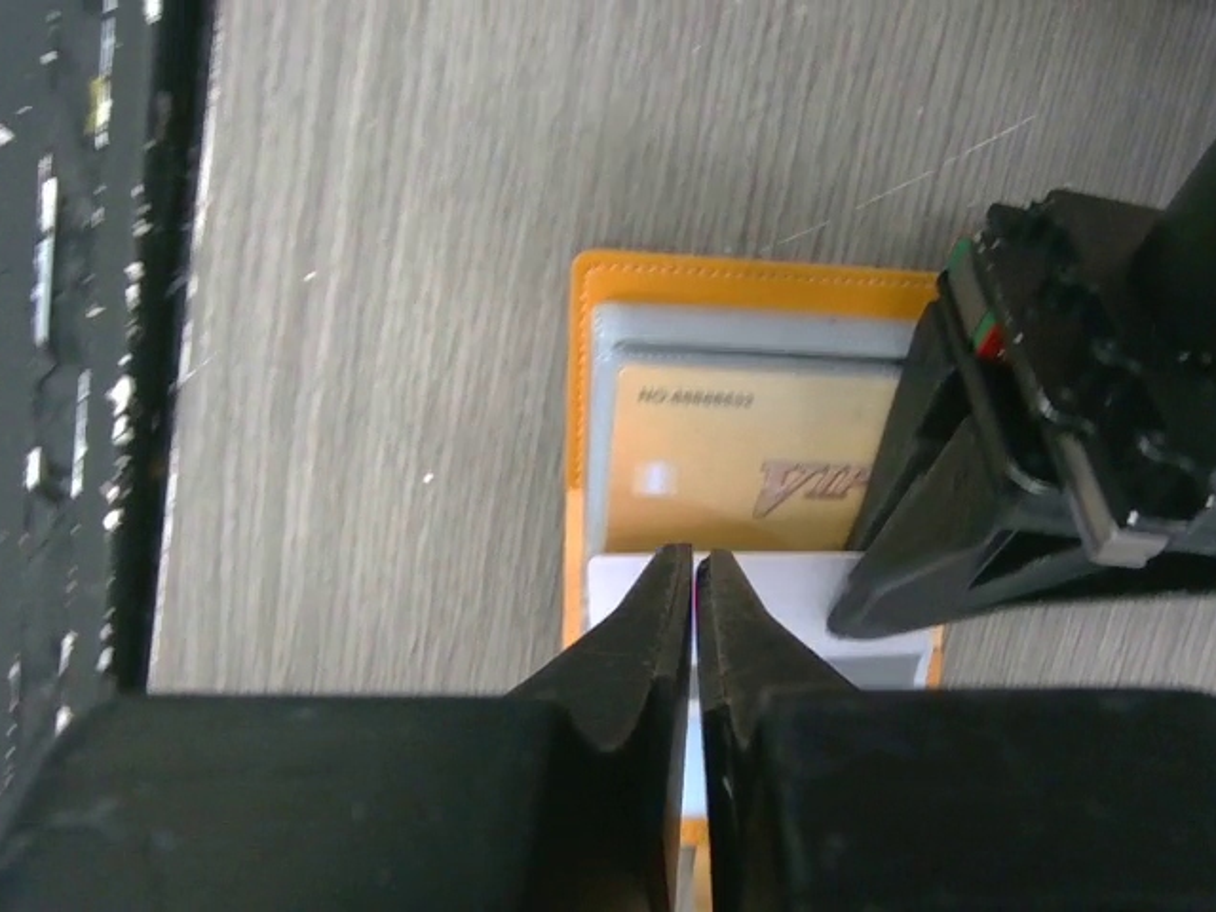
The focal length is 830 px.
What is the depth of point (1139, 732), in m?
0.03
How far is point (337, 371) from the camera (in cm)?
19.2
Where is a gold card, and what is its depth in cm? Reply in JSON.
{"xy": [741, 445], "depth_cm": 18.7}
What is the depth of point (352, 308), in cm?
18.9
